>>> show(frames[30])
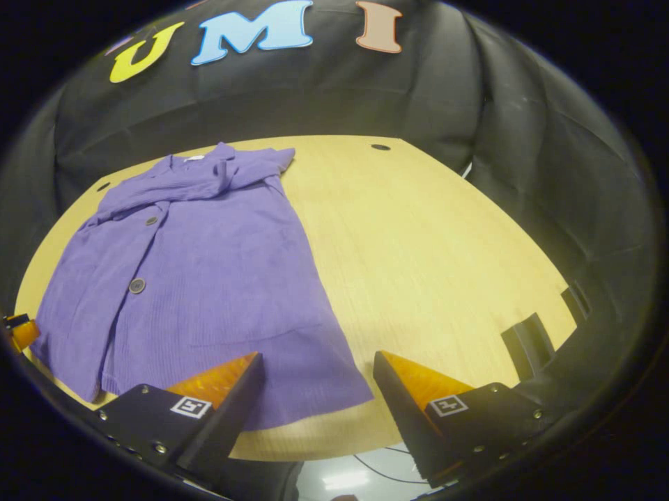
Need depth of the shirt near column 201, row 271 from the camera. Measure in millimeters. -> 200 mm
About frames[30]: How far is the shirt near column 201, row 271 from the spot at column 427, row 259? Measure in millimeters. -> 247 mm
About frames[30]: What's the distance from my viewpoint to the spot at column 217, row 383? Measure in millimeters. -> 88 mm
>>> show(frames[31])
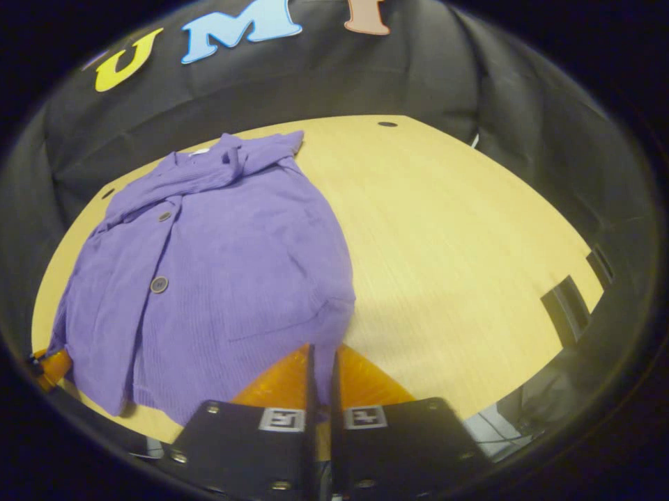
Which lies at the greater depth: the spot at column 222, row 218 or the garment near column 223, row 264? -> the spot at column 222, row 218
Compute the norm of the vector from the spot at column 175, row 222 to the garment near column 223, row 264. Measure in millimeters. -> 128 mm
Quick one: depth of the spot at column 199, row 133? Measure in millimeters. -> 505 mm
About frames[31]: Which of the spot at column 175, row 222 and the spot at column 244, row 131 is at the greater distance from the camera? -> the spot at column 244, row 131
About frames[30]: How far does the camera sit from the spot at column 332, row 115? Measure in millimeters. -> 568 mm
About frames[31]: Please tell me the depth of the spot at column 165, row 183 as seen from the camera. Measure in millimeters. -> 275 mm
